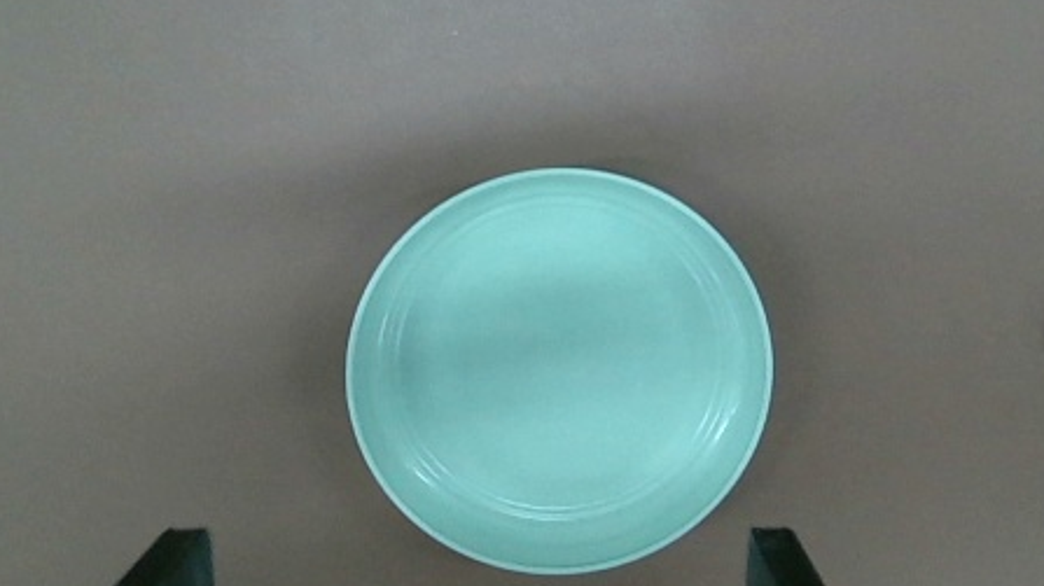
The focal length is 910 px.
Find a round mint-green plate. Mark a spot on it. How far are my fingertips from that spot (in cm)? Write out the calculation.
Where the fingertips would meet: pixel (483, 548), depth ~ 16.4 cm
Round mint-green plate: pixel (561, 353), depth ~ 44.1 cm
Ahead = object depth - fingertip depth = 44.1 - 16.4 = 27.7 cm
Right of the fingertips ~ 2.1 cm
Down from the fingertips ~ 1.0 cm
Straight-line distance = sqrt(ahead**2 + right**2 + down**2) = sqrt(27.7**2 + 2.1**2 + 1.0**2) = 27.8 cm
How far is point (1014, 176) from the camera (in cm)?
43.6
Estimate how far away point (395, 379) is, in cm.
43.5
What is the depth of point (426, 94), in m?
0.421
